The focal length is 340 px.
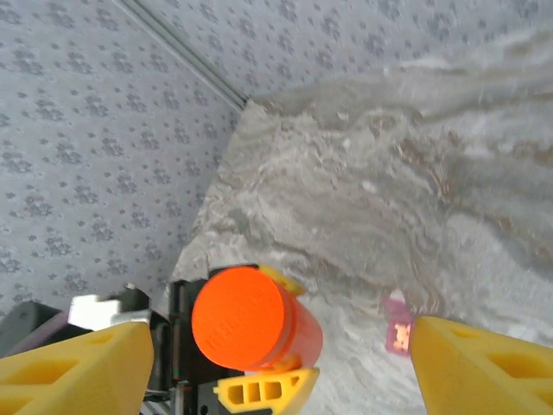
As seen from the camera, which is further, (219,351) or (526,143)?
(526,143)

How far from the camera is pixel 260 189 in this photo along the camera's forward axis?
709 mm

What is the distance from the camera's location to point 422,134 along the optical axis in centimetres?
51.5

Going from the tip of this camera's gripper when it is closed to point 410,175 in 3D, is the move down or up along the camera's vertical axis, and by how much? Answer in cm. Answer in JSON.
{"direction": "up", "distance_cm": 8.4}

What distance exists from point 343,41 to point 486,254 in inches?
18.40

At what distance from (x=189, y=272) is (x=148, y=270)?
0.139 metres

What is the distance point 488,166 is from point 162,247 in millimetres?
704

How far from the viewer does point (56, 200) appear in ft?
2.189

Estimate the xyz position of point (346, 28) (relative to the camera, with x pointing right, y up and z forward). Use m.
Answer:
(0.127, 0.328, 0.613)

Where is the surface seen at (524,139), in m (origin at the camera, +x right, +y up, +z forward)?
(0.308, 0.085, 0.418)

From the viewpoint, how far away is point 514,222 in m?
0.385

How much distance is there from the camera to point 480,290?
37.8cm

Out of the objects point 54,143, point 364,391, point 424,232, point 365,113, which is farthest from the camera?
point 54,143

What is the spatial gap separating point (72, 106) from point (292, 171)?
1.523ft

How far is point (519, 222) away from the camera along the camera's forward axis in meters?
0.382

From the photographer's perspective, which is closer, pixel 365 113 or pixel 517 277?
pixel 517 277

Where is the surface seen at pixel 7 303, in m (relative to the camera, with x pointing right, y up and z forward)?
(-0.502, -0.177, 0.621)

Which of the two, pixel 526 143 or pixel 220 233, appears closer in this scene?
pixel 526 143

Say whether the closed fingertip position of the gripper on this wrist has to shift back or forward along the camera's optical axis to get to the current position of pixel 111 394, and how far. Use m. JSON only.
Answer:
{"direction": "back", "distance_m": 0.020}

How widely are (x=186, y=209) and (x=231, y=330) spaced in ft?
2.418

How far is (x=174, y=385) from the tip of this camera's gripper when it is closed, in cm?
16.8

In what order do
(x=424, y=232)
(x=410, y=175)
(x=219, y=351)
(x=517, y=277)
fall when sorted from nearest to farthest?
(x=219, y=351) < (x=517, y=277) < (x=424, y=232) < (x=410, y=175)

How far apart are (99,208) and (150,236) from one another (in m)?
0.134

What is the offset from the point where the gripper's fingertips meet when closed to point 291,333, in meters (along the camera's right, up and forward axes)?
(0.006, -0.031, 0.085)

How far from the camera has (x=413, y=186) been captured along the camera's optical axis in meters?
0.488

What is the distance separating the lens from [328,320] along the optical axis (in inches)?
18.90

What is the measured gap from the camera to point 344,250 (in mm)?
515
